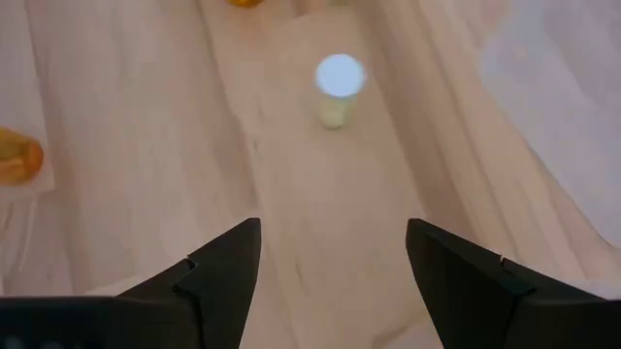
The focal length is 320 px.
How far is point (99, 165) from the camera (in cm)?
22.9
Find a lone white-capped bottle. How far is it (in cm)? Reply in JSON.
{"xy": [339, 89], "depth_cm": 17.3}
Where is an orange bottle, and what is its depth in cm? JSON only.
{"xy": [17, 158], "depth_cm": 22.0}
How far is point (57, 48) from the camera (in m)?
0.25
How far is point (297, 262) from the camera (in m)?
0.21
